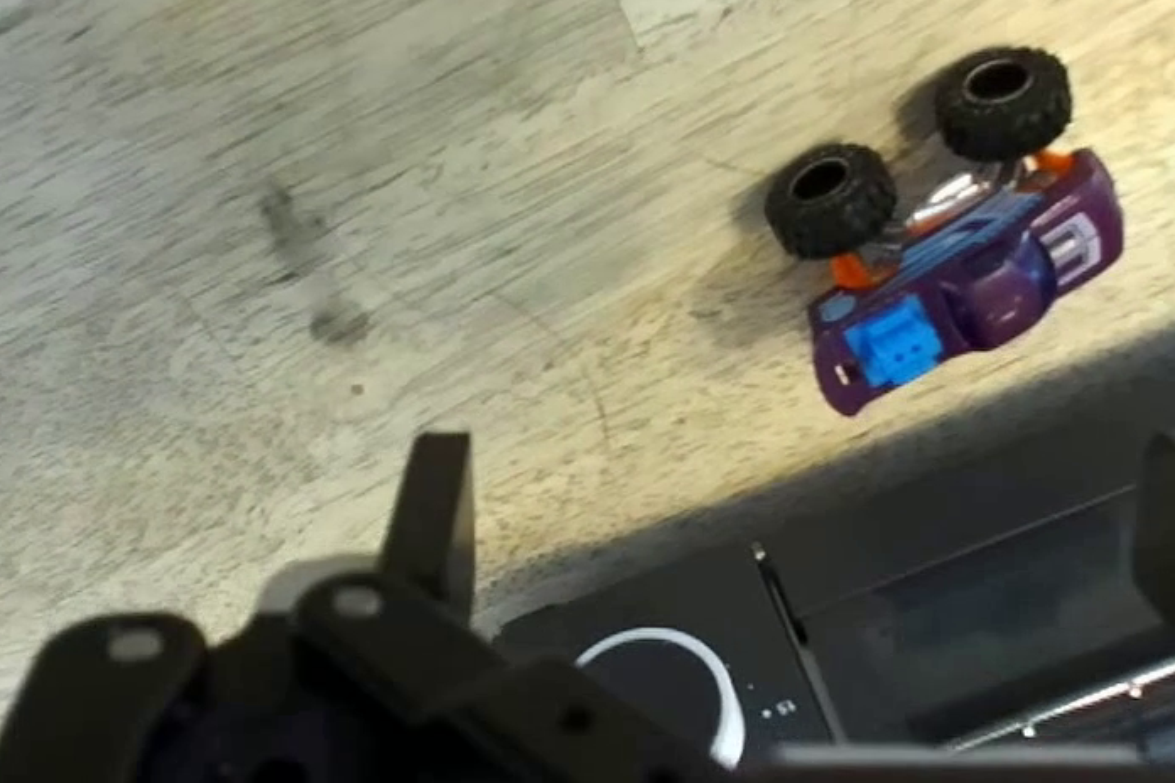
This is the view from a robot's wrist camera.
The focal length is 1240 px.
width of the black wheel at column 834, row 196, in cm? about 2.8 cm
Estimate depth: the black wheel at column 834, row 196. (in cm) about 26.1 cm
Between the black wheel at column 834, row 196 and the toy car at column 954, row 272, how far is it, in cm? about 3.0 cm
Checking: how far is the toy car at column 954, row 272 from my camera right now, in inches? about 9.8 in
